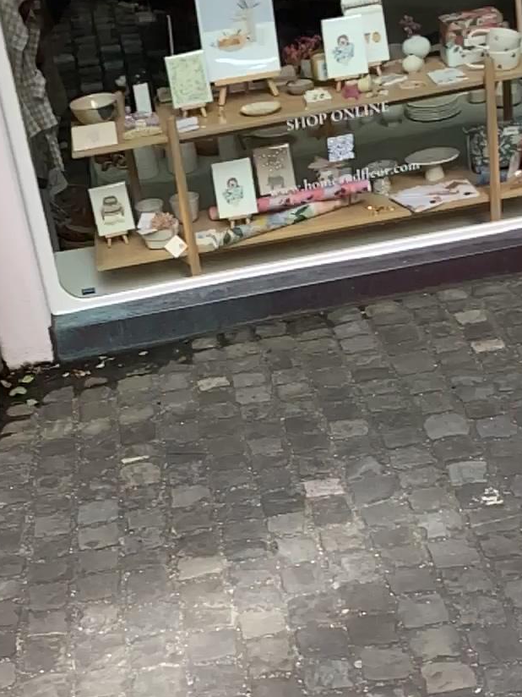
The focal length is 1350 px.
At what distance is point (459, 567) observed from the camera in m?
2.67

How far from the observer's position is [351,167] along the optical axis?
433 cm

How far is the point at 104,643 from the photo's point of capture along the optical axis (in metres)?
2.54

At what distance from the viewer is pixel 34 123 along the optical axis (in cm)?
457

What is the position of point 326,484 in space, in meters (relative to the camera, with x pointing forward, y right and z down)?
(3.01, 0.14, 0.30)

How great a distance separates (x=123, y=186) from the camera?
4.22m

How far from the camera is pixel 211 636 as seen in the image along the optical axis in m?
2.52

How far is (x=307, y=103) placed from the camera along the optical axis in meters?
4.00

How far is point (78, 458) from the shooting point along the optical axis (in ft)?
10.7

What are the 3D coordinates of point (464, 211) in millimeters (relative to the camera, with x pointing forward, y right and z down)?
(4111, 613, -410)

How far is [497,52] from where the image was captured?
13.1ft

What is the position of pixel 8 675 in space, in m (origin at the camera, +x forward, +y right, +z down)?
(2.48, -0.47, 0.61)
